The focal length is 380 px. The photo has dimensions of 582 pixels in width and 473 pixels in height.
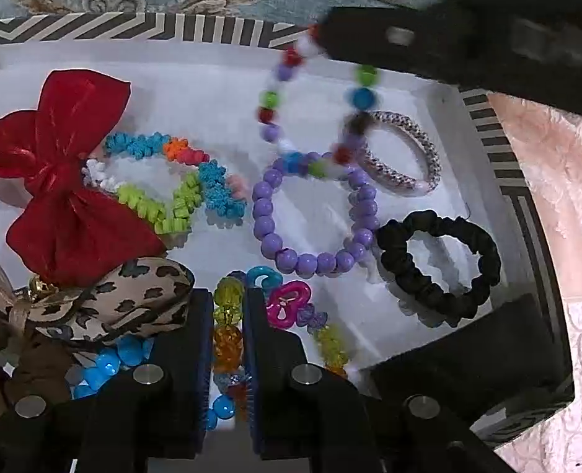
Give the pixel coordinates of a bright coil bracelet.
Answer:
(180, 183)

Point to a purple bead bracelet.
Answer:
(291, 245)

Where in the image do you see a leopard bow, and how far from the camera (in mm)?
[97, 304], 109 mm

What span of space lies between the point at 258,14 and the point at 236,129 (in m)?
0.085

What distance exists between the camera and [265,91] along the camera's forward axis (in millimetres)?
206

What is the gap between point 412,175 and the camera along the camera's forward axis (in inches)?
8.45

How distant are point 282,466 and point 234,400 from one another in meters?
0.036

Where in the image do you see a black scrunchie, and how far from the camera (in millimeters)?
[440,263], 195 millimeters

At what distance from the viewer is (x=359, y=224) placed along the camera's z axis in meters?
0.188

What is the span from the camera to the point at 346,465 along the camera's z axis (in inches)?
2.30

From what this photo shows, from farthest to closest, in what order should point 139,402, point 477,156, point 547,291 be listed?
point 477,156 > point 547,291 > point 139,402

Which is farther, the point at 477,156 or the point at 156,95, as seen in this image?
the point at 477,156

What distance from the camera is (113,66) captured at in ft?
0.598

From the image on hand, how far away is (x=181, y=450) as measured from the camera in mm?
67

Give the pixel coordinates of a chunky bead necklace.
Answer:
(229,337)

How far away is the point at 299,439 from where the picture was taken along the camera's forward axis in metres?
0.070

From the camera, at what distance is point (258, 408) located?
76 mm

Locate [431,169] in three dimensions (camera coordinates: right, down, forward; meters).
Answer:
(0.086, -0.038, 0.218)

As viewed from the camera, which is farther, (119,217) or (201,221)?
(201,221)

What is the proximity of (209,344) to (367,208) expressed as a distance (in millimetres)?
120

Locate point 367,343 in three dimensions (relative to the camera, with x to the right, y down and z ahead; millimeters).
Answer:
(36, 49, 167)

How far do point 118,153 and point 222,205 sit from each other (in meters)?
0.059

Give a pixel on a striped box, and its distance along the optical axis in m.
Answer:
(129, 25), 0.169 m
